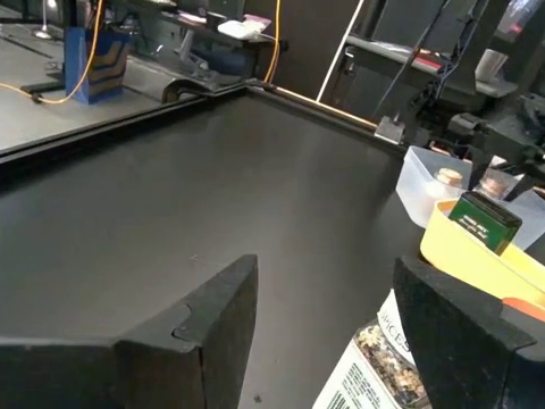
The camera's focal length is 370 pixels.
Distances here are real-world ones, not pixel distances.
The vector from the spot at pixel (285, 53) to the spot at pixel (53, 50) has a length of 229.1 cm.
The vector from the spot at pixel (282, 335) to the spot at pixel (111, 285) has a length of 12.8 cm.
The vector from the spot at pixel (391, 120) to the spot at pixel (296, 178) has a length of 43.4 cm.
In camera coordinates, the spot at pixel (296, 178) has a depth of 49.5 cm.
